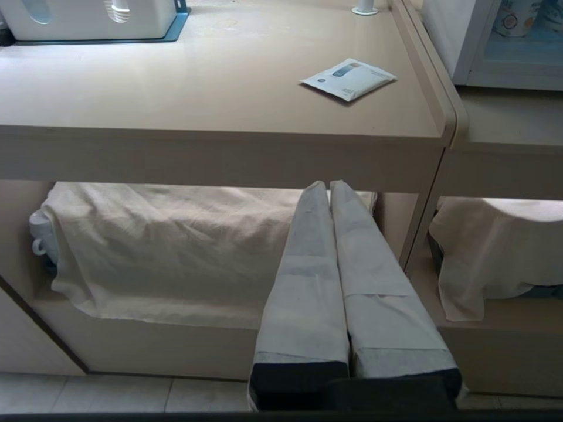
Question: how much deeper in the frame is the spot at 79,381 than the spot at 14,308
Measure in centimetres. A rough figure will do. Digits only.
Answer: 29

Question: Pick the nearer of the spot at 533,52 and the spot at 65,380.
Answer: spot at 533,52

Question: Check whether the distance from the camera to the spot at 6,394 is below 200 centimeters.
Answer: Yes.

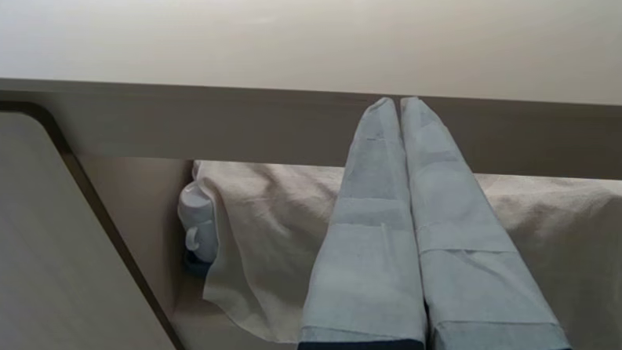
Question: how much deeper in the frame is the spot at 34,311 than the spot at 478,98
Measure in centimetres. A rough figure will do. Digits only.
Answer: 42

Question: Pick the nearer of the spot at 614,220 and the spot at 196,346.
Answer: spot at 614,220

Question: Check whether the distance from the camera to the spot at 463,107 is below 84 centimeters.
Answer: Yes.

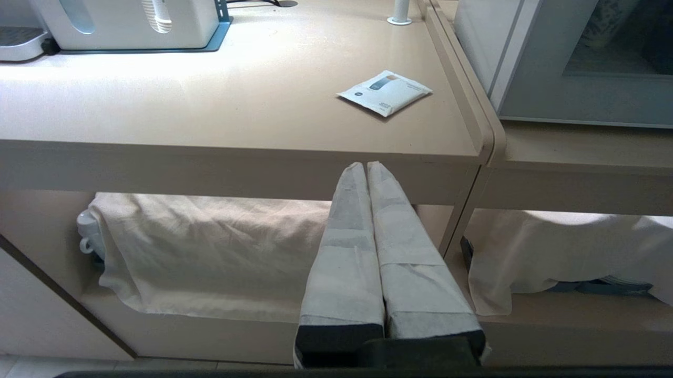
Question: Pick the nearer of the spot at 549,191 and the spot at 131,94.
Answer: spot at 549,191

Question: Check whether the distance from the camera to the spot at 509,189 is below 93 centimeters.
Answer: Yes.

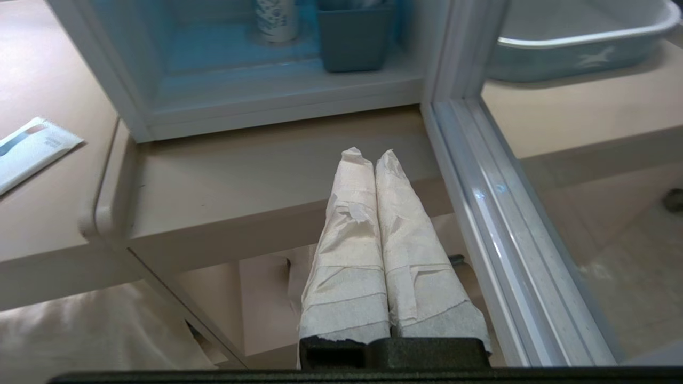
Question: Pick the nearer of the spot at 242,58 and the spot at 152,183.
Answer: spot at 152,183

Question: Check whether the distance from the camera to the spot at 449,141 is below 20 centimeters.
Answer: No.

